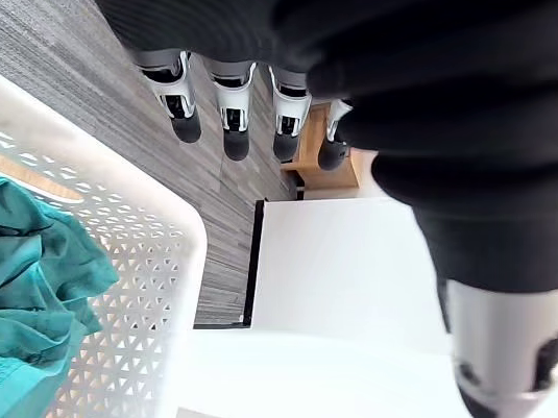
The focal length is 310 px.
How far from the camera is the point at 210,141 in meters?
1.169

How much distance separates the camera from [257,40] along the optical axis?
0.234 feet

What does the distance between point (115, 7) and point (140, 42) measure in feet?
0.042

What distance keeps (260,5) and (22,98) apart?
0.354 ft

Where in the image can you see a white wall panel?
[350, 271]

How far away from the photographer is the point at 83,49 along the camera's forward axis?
0.758 m

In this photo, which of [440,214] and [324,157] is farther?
[324,157]

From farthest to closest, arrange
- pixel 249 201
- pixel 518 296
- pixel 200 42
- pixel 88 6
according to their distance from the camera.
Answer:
pixel 249 201 → pixel 88 6 → pixel 200 42 → pixel 518 296

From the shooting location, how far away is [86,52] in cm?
76.0

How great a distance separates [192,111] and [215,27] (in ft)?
0.330

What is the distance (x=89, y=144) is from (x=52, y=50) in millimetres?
725

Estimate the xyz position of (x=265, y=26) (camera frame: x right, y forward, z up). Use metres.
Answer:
(-0.003, 0.065, 0.037)

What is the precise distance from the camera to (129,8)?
0.230 feet

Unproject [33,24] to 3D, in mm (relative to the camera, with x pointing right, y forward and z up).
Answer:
(-493, 663, 372)

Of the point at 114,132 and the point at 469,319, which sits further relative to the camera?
the point at 114,132

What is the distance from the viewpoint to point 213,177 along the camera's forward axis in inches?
46.24

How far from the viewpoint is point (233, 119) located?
169 mm

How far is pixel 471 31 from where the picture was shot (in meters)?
0.043
